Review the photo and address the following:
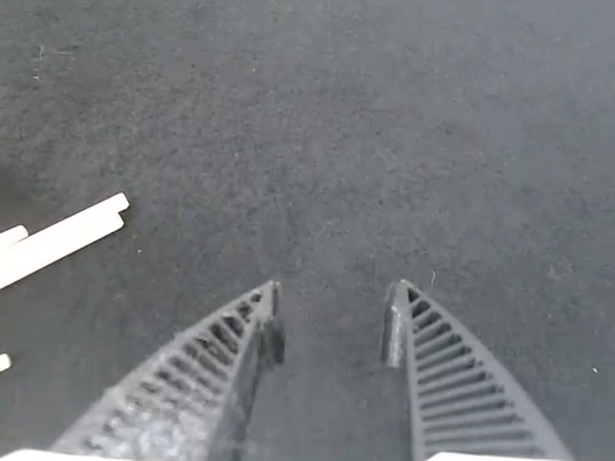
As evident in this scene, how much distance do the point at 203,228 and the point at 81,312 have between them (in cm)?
4.9

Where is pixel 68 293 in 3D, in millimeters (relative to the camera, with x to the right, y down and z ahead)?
(-82, 22, 194)

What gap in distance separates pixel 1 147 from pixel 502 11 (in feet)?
0.713

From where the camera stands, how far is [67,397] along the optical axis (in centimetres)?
17.9

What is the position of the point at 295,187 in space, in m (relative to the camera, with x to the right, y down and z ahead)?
(-0.005, -0.016, 0.209)

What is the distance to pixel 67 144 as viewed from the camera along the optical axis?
0.729 feet

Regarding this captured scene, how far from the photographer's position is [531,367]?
17.7 centimetres

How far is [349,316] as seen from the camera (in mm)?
187

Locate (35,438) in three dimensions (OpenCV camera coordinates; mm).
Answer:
(-82, 63, 173)

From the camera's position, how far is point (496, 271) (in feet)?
0.629

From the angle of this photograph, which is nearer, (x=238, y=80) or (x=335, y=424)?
(x=335, y=424)

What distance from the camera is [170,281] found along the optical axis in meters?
0.194

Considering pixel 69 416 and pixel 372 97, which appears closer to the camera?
pixel 69 416

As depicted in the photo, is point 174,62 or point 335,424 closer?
point 335,424

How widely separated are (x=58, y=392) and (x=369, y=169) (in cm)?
13.0

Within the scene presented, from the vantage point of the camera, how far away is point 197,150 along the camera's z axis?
21.8 cm

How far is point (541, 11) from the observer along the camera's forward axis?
243 mm

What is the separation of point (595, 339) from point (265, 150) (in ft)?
0.435

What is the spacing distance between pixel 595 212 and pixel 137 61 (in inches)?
7.59

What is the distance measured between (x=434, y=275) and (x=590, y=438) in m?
0.066

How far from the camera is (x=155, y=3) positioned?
255 mm
